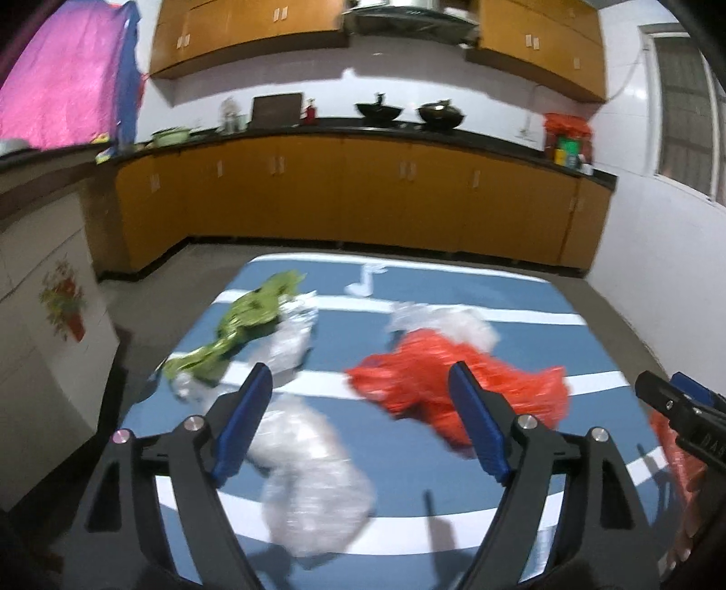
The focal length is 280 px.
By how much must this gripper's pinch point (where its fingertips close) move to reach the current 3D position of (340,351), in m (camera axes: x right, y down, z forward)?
(-0.021, 0.020, 0.141)

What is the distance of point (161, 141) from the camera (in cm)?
151.6

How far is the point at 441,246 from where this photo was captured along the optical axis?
1668 millimetres

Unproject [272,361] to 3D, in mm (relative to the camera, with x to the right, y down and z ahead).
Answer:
(-72, 53, 215)

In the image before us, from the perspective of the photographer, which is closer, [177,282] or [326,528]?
[326,528]

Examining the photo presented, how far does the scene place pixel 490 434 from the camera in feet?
0.238

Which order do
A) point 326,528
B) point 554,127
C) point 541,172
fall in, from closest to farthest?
point 326,528 → point 541,172 → point 554,127

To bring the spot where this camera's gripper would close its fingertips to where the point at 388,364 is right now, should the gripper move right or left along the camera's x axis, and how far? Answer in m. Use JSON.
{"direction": "right", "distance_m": 0.022}

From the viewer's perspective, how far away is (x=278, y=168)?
1.471 meters

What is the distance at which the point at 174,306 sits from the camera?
115.1cm

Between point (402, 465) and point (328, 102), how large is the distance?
219.3 centimetres

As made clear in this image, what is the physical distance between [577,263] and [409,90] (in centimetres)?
177.7

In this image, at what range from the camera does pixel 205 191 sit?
1.554 meters

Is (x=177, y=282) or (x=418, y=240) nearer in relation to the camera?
(x=177, y=282)

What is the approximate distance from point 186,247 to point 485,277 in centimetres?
202.2

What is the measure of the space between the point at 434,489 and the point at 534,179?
1795 millimetres

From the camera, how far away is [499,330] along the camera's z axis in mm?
311

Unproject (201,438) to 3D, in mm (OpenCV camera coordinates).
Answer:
(-46, 41, 63)

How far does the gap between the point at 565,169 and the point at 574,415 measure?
5.918 ft

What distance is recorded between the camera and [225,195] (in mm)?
1566

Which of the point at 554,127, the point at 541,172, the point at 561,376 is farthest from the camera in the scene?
the point at 554,127

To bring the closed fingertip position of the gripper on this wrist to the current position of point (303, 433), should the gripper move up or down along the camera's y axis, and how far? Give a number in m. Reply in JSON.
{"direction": "down", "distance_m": 0.049}

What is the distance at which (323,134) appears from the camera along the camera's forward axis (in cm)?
136.6

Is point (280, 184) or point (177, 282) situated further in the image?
point (280, 184)

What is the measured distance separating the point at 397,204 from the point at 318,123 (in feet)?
3.111

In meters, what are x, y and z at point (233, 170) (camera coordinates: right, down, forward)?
(-0.803, -0.787, 1.482)

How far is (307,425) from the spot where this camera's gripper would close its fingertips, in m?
0.064
